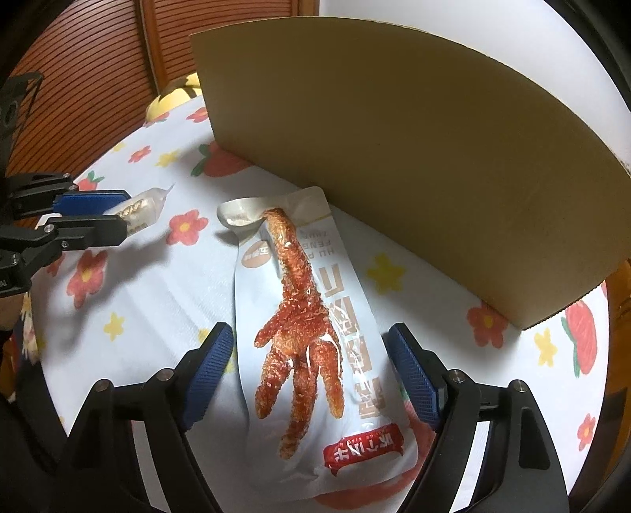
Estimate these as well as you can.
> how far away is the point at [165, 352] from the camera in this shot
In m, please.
Around 0.110 m.
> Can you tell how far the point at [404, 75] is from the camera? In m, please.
Around 0.068 m.
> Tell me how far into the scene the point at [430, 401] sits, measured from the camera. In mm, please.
Around 64 mm.
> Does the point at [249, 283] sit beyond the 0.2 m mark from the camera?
No.
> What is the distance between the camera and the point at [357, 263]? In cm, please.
Around 14.0 cm.
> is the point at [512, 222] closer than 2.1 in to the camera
No.
